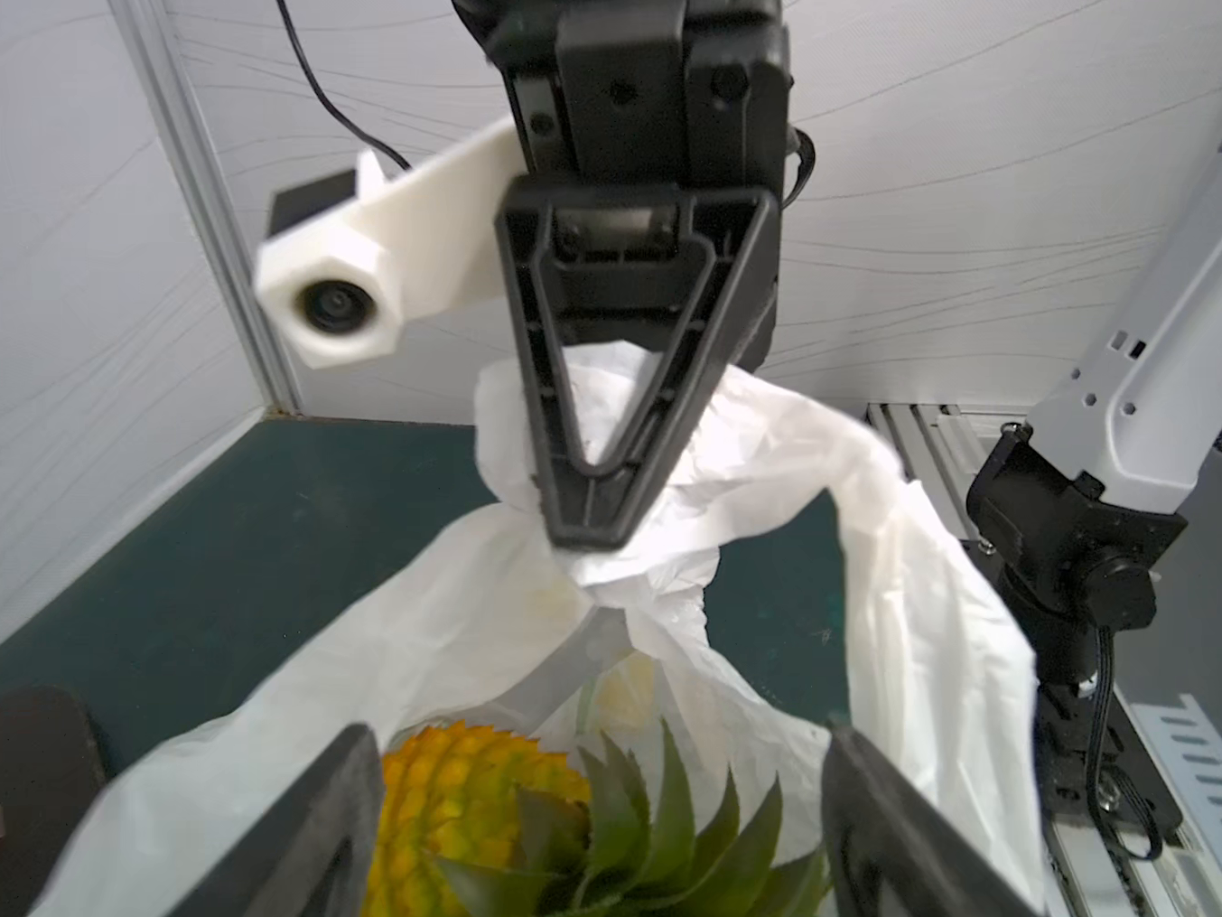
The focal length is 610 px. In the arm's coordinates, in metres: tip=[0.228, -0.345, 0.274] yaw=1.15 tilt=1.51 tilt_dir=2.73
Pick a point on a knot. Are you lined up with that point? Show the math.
Knot: pixel (624, 571)
Where the gripper would land if it went straight down: below the picture
Offset right in the picture ≈ 0.006 m
Offset up in the picture ≈ 0.031 m
Picture right, in the arm's axes = (cos(yaw), sin(yaw)) = (cos(1.15), sin(1.15)) = (0.408, 0.913)
Picture up, in the arm's axes = (-sin(yaw), cos(yaw)) = (-0.913, 0.408)
Move = offset right × picture right + offset up × picture up = 0.006 × (0.408, 0.913) + 0.031 × (-0.913, 0.408) = (-0.026, 0.018) m
New position = tip + move = (0.228, -0.345) + (-0.026, 0.018) = (0.202, -0.327) m
Distance to move = √((-0.026)² + 0.018²) = 0.032 m
Lined up (within 0.02 m)? 0.032 ≥ 0.02, so no
